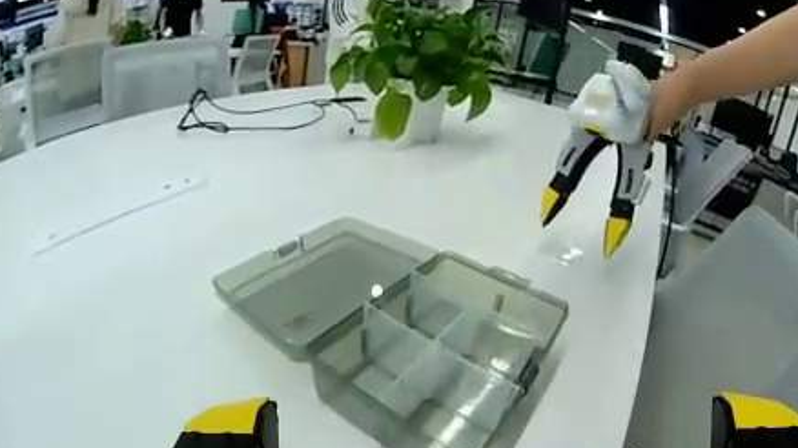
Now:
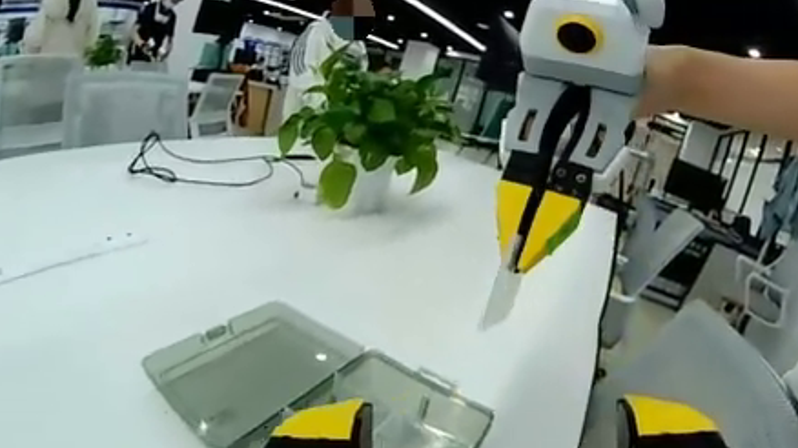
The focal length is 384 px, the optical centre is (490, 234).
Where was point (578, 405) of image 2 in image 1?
[642, 310]
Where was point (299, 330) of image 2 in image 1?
[371, 240]
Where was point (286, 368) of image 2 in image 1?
[360, 274]
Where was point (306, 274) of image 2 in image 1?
[371, 197]
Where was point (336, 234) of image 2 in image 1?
[395, 161]
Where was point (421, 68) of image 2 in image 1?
[461, 8]
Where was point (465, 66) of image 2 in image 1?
[503, 9]
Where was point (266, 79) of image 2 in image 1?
[302, 37]
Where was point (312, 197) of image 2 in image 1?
[367, 132]
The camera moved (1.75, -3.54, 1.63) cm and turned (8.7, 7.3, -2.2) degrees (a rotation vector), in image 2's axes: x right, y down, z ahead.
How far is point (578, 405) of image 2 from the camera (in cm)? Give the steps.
Same point in image 1: (642, 310)
Lens distortion: too large to triangulate
Depth ≈ 37.4 cm
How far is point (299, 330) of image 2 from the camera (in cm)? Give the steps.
Same point in image 1: (371, 240)
Lens distortion: too large to triangulate
Depth ≈ 31.4 cm
